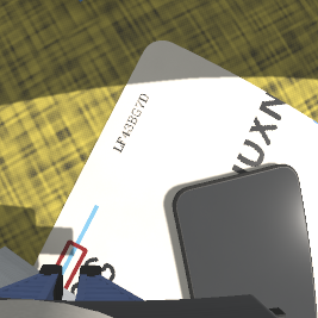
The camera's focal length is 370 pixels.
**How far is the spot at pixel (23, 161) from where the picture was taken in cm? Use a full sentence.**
The z-distance from the camera to the spot at pixel (23, 161) is 19.8 centimeters.

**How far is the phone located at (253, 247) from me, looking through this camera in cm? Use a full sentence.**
The estimated depth of the phone located at (253, 247) from the camera is 19.6 centimeters.

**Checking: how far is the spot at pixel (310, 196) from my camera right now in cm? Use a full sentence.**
The spot at pixel (310, 196) appears at a camera distance of 20.8 centimeters.

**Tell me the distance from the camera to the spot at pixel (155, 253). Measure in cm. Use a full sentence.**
The range from the camera to the spot at pixel (155, 253) is 20.0 centimeters.

